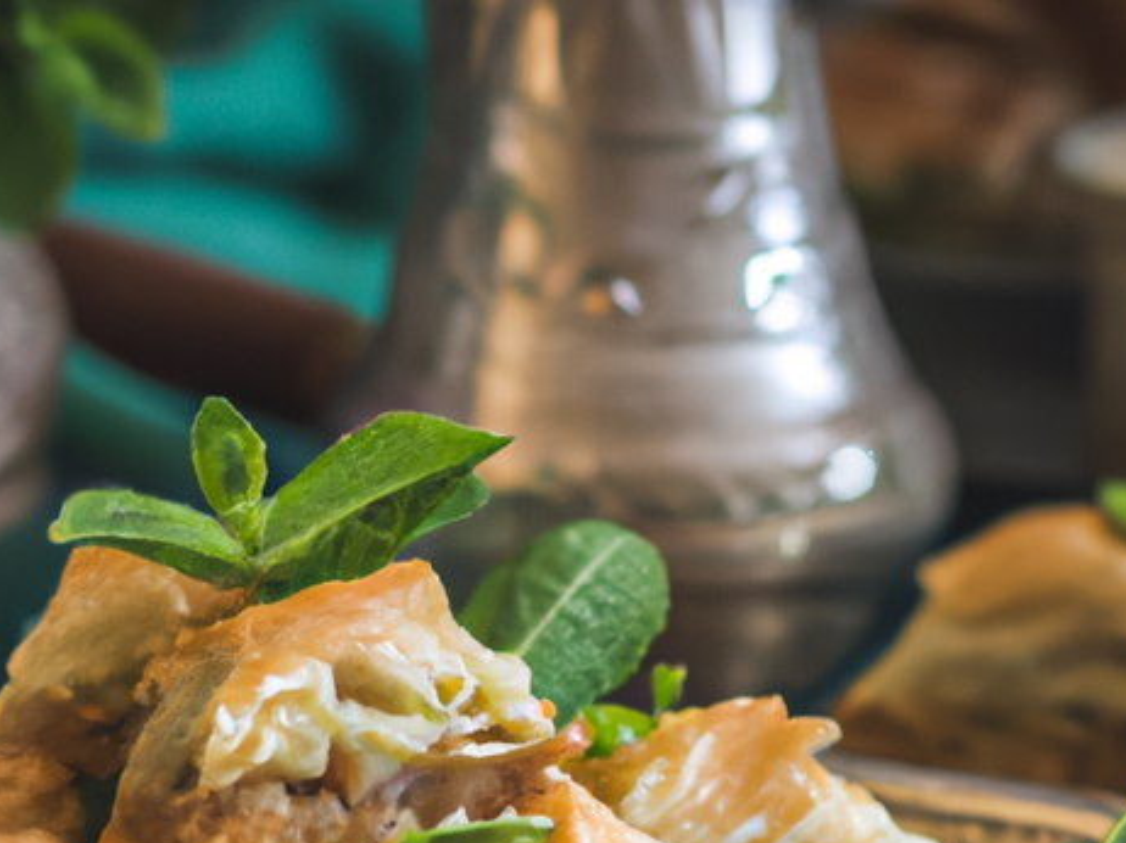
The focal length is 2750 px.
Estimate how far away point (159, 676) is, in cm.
31.1
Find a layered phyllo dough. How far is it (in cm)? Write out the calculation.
Location: (310, 729)
Opposite edges: (101, 841), (510, 656)
Apparent span = √((510 - 101)² + (841 - 656)²) = 449 px
Actual span ≈ 4.8 cm
Depth = focal length × actual span / apparent span = 2750 × 4.8 / 449 = 29.4 cm
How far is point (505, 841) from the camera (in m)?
0.295
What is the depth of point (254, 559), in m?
0.320
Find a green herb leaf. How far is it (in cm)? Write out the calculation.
Location: (366, 500)
Opposite edges: (259, 588), (481, 430)
Apparent span = √((481 - 259)² + (588 - 430)²) = 272 px
Actual span ≈ 3.1 cm
Depth = focal length × actual span / apparent span = 2750 × 3.1 / 272 = 31.3 cm
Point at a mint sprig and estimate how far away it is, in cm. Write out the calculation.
Location: (298, 515)
Opposite edges: (54, 539), (503, 442)
Apparent span = √((503 - 54)² + (539 - 442)²) = 459 px
Actual span ≈ 5.3 cm
Depth = focal length × actual span / apparent span = 2750 × 5.3 / 459 = 31.8 cm
